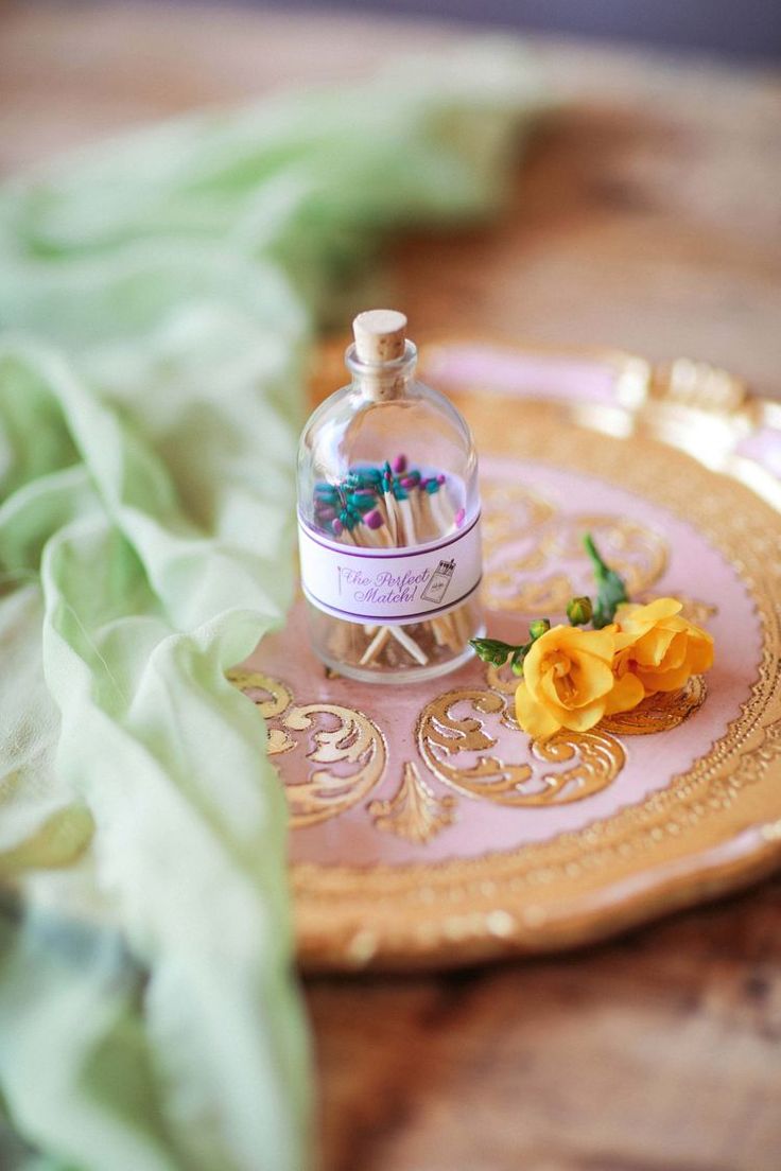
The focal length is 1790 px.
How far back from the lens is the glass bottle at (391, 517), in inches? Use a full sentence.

From the viewpoint of this photo, the glass bottle at (391, 517) is 19.7 inches away.

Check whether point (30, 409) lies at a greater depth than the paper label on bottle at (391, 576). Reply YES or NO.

YES

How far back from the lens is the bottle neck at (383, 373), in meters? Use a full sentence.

Relative to the camera, the bottle neck at (383, 373) sits at a depth of 0.482 meters.

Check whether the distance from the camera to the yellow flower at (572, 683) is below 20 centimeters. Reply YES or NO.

NO

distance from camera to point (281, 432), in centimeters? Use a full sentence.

Point (281, 432) is at a depth of 58.1 centimeters.

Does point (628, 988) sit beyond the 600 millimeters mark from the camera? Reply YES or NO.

NO

